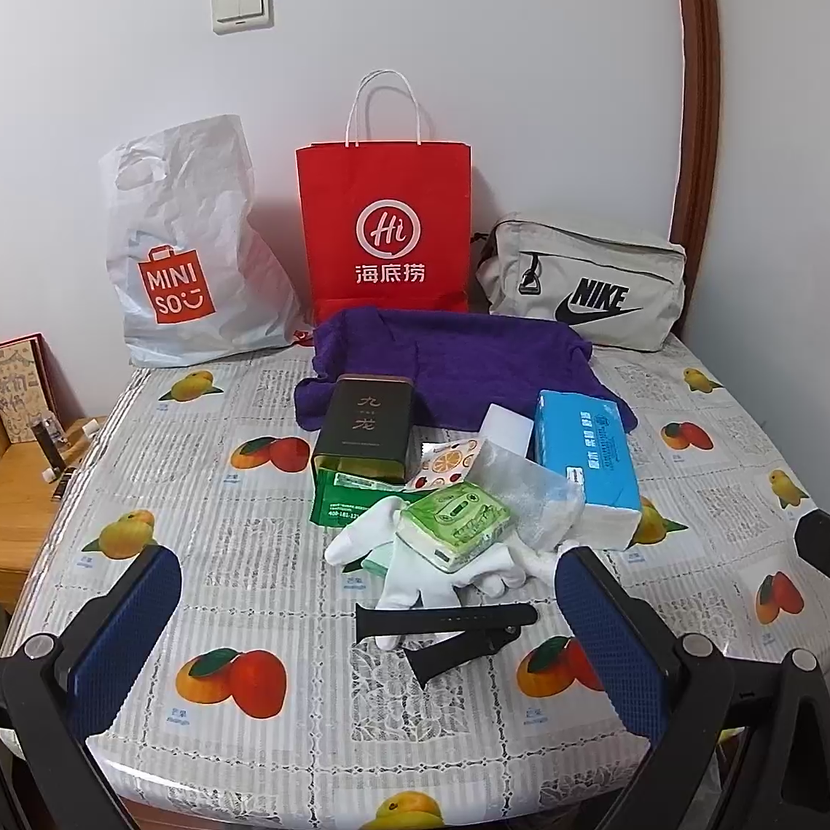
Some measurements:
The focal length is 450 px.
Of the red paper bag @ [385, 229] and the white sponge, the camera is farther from the red paper bag.
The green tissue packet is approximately 6 centimetres in width.
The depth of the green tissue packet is 30 centimetres.
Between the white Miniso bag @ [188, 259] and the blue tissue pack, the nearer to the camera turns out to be the blue tissue pack.
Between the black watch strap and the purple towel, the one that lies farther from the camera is the purple towel.
